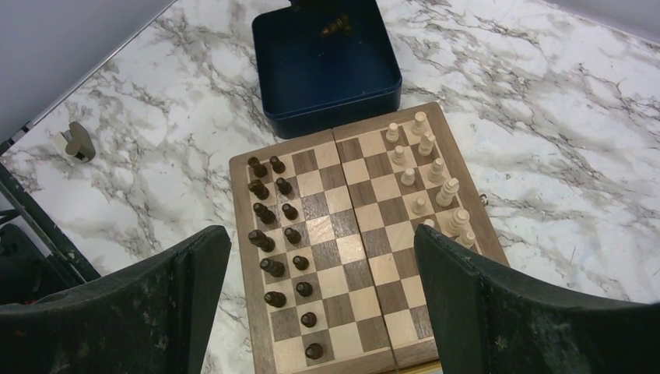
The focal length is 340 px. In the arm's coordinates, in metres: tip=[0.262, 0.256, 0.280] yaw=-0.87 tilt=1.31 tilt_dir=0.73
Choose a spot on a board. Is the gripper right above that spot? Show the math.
Board: pixel (356, 222)
Going straight down, the gripper lands at: (355, 298)
Offset right in the picture ≈ 0.004 m
Offset up in the picture ≈ 0.084 m
Picture right, in the arm's axes = (cos(yaw), sin(yaw)) = (cos(-0.87), sin(-0.87)) = (0.645, -0.764)
Picture up, in the arm's axes = (-sin(yaw), cos(yaw)) = (0.764, 0.645)
Move = offset right × picture right + offset up × picture up = 0.004 × (0.645, -0.764) + 0.084 × (0.764, 0.645) = (0.067, 0.051) m
New position = tip + move = (0.262, 0.256) + (0.067, 0.051) = (0.329, 0.307) m
Length of the move = √(0.067² + 0.051²) = 0.084 m
Lined up (within 0.02 m)? 0.084 ≥ 0.02, so no
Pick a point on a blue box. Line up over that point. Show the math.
Blue box: pixel (331, 77)
Going straight down, the gripper lands at: (355, 298)
Offset right in the picture ≈ -0.026 m
Offset up in the picture ≈ 0.318 m
Picture right, in the arm's axes = (cos(yaw), sin(yaw)) = (cos(-0.87), sin(-0.87)) = (0.645, -0.764)
Picture up, in the arm's axes = (-sin(yaw), cos(yaw)) = (0.764, 0.645)
Move = offset right × picture right + offset up × picture up = -0.026 × (0.645, -0.764) + 0.318 × (0.764, 0.645) = (0.226, 0.225) m
New position = tip + move = (0.262, 0.256) + (0.226, 0.225) = (0.488, 0.481) m
Length of the move = √(0.226² + 0.225²) = 0.319 m
Lined up before the move (within 0.02 m)? 0.319 ≥ 0.02, so no
